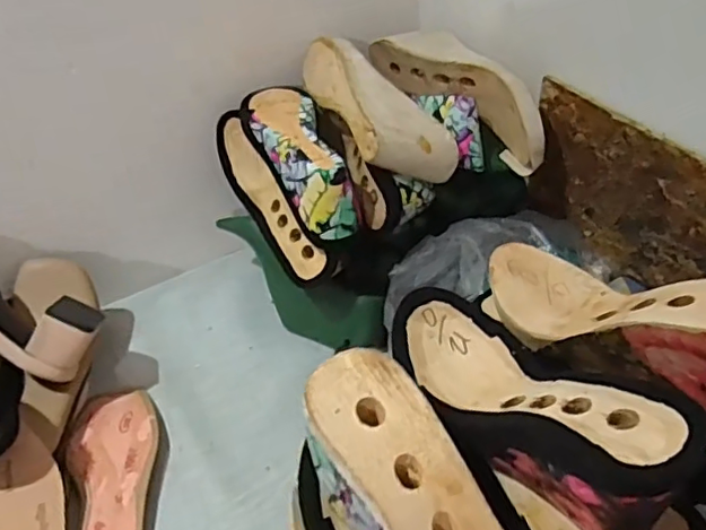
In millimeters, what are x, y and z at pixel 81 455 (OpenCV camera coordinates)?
(-251, 177, 666)

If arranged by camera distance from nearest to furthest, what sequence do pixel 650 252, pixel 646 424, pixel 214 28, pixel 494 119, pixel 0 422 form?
pixel 646 424
pixel 0 422
pixel 650 252
pixel 494 119
pixel 214 28

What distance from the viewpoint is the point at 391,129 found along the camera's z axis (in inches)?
25.41

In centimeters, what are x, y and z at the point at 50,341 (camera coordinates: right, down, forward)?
(-28.1, 7.0, 66.2)

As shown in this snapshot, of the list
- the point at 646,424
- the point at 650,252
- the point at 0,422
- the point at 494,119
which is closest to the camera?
the point at 646,424

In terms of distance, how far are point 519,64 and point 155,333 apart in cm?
51.9

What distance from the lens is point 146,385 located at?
743mm

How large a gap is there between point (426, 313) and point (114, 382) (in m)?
0.417

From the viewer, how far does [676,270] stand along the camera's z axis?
2.065 feet

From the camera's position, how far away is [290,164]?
0.661 m

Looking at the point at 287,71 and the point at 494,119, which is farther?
the point at 287,71

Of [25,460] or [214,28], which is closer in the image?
[25,460]

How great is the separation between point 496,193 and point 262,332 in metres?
0.323

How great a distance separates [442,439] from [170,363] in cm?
47.8

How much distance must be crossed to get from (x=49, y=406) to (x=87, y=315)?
3.49 inches

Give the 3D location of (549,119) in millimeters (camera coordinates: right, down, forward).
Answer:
(217, -161, 699)

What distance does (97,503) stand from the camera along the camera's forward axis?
62.9 cm

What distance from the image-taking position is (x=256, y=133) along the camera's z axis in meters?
0.683

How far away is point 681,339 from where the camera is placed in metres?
0.360

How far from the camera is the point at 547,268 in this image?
51.9cm

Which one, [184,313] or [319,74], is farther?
[184,313]

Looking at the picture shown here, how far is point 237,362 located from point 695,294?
20.11 inches

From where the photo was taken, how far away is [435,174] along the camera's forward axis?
0.664 meters
